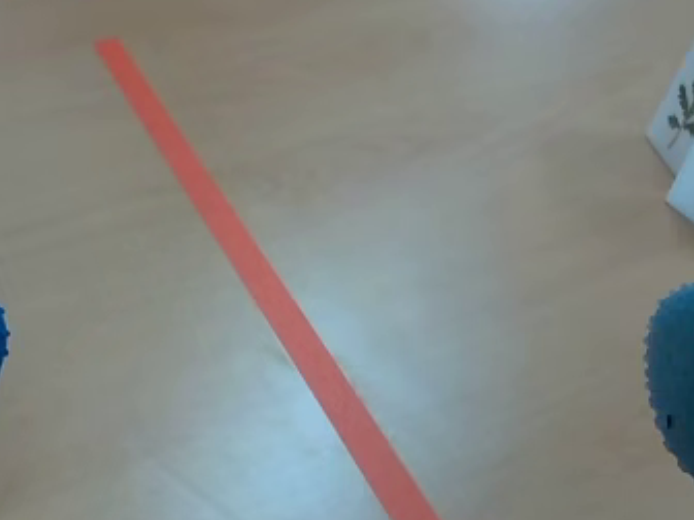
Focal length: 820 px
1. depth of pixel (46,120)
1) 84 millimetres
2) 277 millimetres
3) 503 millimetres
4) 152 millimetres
3
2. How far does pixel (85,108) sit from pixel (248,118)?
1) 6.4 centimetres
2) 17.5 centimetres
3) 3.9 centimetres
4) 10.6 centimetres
4
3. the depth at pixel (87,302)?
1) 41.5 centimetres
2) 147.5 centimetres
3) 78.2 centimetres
1
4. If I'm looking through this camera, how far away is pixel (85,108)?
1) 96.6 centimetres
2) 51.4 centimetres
2
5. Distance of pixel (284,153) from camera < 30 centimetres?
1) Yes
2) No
2
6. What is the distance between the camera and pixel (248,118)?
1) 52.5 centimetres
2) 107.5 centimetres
1
